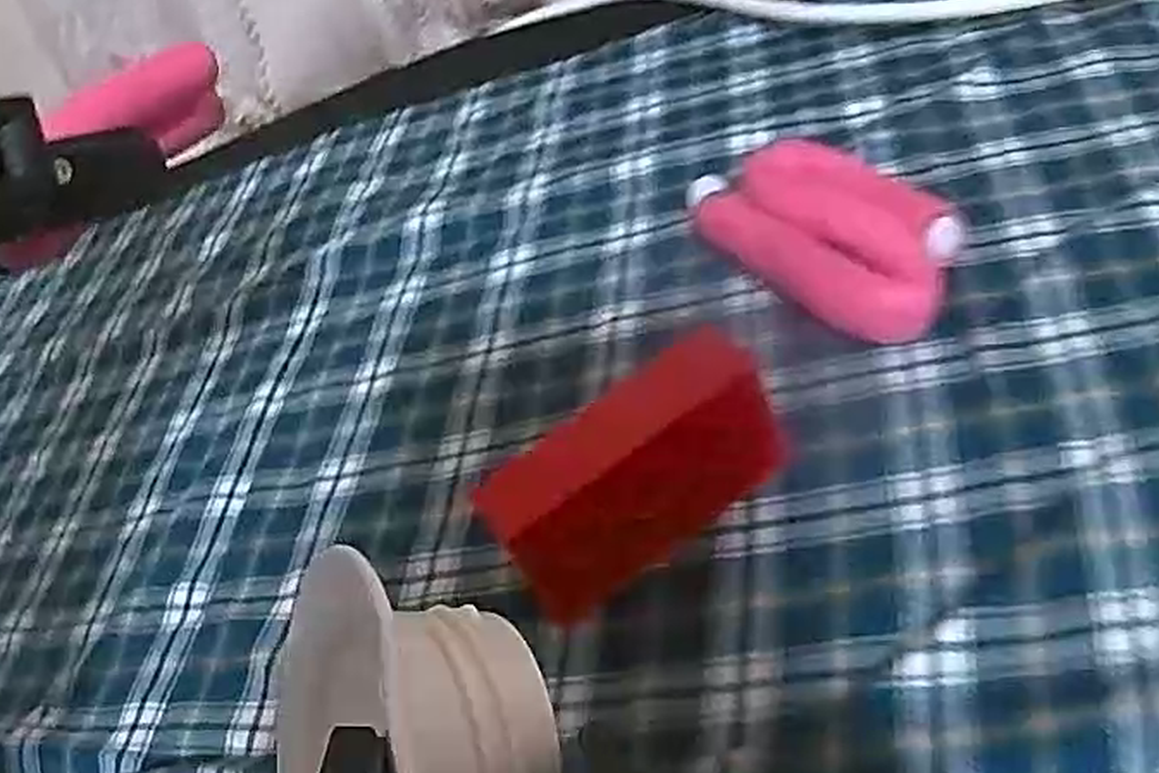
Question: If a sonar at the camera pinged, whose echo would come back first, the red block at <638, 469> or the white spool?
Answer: The white spool

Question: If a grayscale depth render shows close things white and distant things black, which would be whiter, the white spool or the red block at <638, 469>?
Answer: The white spool

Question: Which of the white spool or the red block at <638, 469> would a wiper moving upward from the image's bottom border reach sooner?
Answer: The white spool

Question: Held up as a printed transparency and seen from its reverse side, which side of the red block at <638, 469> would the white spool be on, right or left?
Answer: Right

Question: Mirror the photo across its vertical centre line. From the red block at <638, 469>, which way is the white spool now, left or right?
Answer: Right

